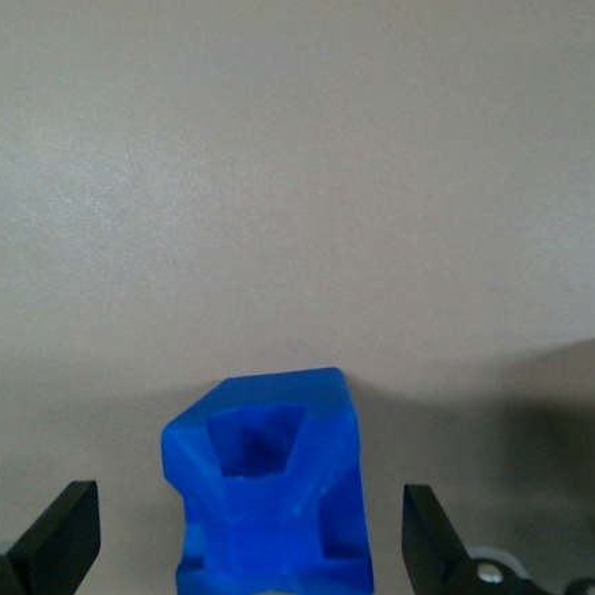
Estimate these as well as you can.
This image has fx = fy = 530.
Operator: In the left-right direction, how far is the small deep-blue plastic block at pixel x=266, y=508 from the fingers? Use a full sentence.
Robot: Measured left/right from the fingertips, the small deep-blue plastic block at pixel x=266, y=508 sits 5 mm to the right.
